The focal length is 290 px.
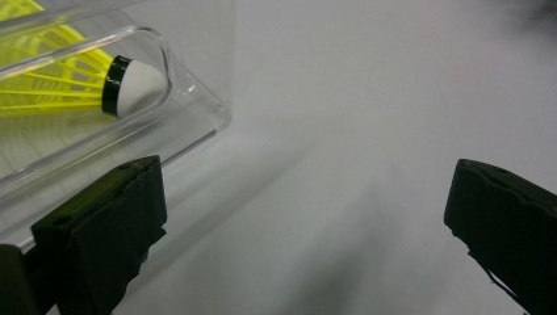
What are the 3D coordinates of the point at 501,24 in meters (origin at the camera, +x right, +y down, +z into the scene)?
(0.211, -0.127, 0.268)

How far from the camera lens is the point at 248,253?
11.9cm

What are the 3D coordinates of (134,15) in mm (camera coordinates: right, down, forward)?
(-97, -96, 191)

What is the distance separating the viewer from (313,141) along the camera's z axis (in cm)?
15.7

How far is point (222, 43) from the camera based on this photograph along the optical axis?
0.189m

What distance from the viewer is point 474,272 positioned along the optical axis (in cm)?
13.0

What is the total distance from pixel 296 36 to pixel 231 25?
4.6 cm

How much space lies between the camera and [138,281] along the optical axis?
0.107 metres

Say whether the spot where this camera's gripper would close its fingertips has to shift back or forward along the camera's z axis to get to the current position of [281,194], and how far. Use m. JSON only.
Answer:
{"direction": "forward", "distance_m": 0.023}

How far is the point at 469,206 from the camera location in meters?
0.078

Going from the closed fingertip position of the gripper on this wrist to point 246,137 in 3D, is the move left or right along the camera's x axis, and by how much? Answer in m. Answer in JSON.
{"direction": "left", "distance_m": 0.027}

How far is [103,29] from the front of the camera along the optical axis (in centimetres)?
17.8

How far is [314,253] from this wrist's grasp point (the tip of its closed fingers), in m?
0.036

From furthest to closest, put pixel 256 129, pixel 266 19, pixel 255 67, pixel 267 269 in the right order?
pixel 266 19, pixel 255 67, pixel 256 129, pixel 267 269

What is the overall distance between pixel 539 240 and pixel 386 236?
7.4 cm

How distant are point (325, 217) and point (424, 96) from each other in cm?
12.0

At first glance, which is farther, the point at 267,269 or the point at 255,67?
the point at 255,67

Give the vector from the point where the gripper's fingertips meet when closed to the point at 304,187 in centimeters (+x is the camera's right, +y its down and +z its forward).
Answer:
(0.3, 0.7, 2.7)

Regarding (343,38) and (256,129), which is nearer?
(256,129)

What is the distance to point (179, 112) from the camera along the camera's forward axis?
0.499 feet

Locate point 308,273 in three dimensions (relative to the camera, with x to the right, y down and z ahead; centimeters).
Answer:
(1.2, 4.8, 11.9)

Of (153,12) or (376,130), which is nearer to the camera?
(376,130)

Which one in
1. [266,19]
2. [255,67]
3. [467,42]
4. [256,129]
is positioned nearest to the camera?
[256,129]

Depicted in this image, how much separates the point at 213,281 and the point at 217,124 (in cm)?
7.9

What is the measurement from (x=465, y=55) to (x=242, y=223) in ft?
0.741

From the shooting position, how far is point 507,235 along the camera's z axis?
0.222ft
